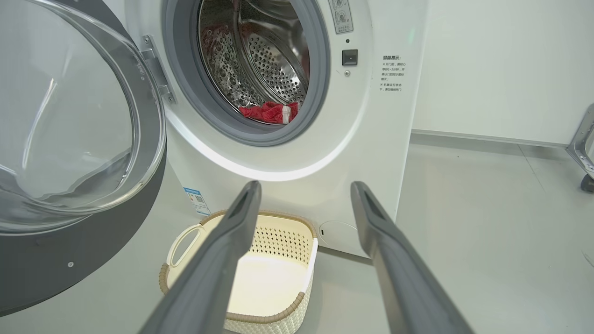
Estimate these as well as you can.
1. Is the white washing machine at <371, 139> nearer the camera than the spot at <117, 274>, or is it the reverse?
white washing machine at <371, 139>
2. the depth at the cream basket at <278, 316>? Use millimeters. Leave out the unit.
360
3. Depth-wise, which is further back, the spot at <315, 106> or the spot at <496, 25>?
spot at <496, 25>
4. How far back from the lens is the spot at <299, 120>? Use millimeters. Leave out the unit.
424
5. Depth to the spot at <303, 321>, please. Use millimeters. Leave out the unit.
455
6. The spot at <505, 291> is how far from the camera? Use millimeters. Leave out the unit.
448
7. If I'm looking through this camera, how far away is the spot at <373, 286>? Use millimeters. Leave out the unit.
500
